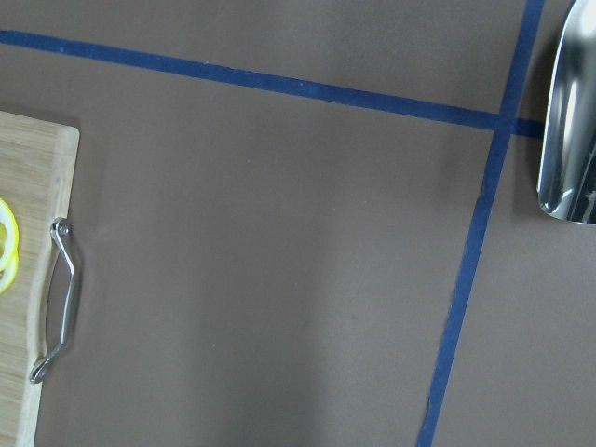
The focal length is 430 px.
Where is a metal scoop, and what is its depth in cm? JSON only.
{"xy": [568, 165], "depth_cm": 25.0}
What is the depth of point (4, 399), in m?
0.313
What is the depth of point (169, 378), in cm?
30.9
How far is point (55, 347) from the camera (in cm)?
31.3
